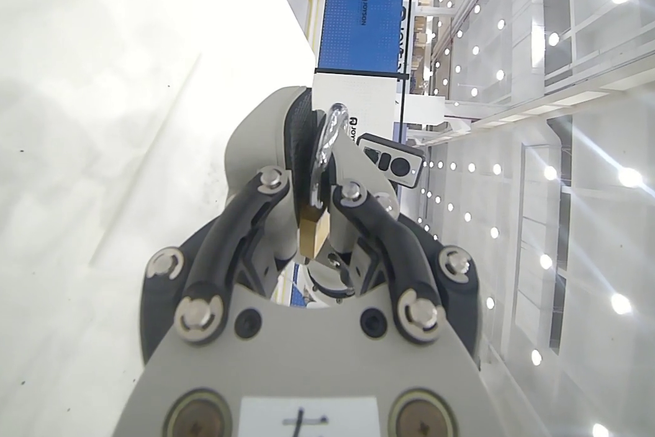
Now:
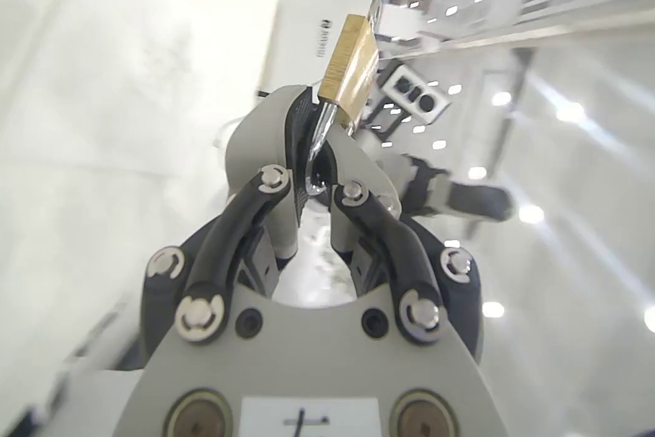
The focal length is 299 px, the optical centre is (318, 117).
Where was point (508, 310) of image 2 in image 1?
[618, 428]
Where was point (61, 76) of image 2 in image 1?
[148, 202]
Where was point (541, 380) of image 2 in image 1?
out of view
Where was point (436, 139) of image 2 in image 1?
[489, 226]
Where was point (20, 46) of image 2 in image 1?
[125, 183]
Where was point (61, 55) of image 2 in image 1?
[150, 186]
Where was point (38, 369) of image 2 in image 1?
out of view
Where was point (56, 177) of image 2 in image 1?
[135, 290]
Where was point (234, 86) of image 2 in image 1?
hidden
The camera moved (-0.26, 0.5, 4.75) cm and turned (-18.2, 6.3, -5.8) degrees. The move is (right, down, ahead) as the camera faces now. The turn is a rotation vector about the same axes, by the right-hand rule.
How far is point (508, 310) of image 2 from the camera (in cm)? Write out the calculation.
Match in image 1: (618, 428)
Lens distortion: too large to triangulate
Estimated depth ≈ 450.4 cm
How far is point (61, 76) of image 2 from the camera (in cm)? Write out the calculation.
Match in image 1: (148, 202)
Lens distortion: too large to triangulate
Estimated depth ≈ 18.7 cm
